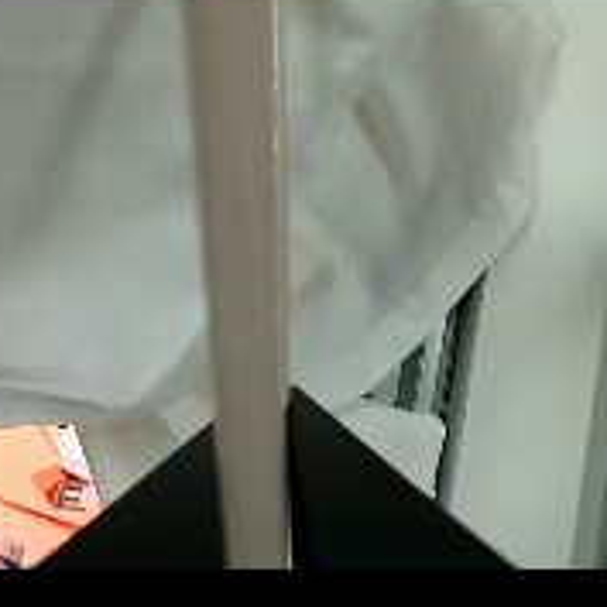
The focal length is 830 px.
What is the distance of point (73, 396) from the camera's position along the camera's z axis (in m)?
0.317

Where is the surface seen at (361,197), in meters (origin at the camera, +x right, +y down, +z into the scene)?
(0.024, -0.044, 0.346)

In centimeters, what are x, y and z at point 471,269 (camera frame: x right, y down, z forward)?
(7.1, -1.4, 35.2)

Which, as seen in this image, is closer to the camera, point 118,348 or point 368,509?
point 368,509

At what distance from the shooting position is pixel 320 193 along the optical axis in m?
0.342

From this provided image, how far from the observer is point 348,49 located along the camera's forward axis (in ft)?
1.122

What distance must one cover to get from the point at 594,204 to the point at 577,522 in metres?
0.139

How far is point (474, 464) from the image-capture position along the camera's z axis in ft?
1.171

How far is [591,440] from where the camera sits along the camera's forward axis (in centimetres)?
36.9

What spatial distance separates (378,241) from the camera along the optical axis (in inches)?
13.65

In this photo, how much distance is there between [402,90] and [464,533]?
0.258 meters

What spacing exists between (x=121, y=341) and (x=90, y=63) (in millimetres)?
110

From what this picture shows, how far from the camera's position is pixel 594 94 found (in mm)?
368

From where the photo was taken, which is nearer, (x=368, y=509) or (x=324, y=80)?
(x=368, y=509)

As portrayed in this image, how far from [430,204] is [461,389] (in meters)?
0.080

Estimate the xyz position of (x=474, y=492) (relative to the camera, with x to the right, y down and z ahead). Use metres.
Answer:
(0.073, 0.080, 0.357)

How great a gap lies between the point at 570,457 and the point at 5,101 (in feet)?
0.915

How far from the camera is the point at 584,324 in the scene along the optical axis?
36.8 cm

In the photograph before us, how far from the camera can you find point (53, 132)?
31.7 centimetres

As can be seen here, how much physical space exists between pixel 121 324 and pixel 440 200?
0.466ft

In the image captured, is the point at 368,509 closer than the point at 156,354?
Yes
